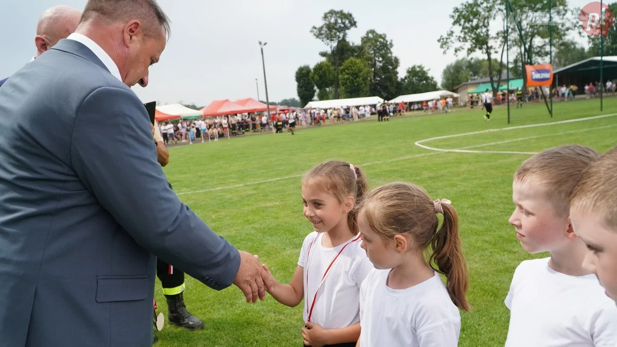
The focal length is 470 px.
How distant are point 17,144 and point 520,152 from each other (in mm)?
13264

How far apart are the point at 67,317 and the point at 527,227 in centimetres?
208

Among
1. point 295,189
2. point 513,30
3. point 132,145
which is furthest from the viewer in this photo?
point 513,30

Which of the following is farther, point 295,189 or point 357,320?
point 295,189

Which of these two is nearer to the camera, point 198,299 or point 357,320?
point 357,320

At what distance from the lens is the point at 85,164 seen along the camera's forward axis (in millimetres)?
2006

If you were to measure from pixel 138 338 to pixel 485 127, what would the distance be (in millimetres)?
24363

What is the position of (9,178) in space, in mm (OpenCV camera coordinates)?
(-1286, 22, 2037)

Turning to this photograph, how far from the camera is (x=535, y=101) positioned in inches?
2290

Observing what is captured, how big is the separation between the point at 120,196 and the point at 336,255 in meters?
1.37

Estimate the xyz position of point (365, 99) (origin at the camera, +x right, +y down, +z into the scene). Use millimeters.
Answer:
(8749, -11323, 72938)

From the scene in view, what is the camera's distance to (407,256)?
2439 mm

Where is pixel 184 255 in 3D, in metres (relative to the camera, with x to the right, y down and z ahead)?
(-0.59, 0.39, 2.25)

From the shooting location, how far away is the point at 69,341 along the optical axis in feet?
6.73

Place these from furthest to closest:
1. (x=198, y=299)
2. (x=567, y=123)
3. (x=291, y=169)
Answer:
(x=567, y=123) → (x=291, y=169) → (x=198, y=299)

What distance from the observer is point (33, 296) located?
6.60 ft

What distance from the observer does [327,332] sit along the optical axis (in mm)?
2762

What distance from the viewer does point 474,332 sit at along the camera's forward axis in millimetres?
4078

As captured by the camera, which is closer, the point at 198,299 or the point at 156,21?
the point at 156,21

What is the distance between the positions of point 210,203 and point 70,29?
6710 mm

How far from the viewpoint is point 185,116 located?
155 feet

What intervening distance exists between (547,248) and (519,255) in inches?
151

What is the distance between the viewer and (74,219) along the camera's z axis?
2.06m
